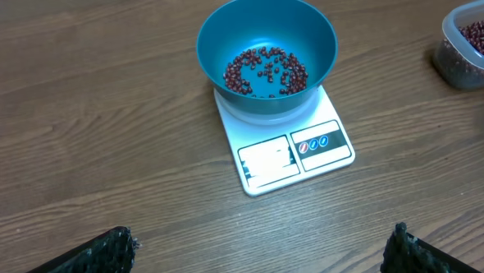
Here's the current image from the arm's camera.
whats the distance to the round blue bowl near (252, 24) from the gripper fingers
Report lengths in inches.
13.7 inches

Estimate the straight-line distance from the gripper tips to the white scale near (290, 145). Report lengths in inches.
10.2 inches

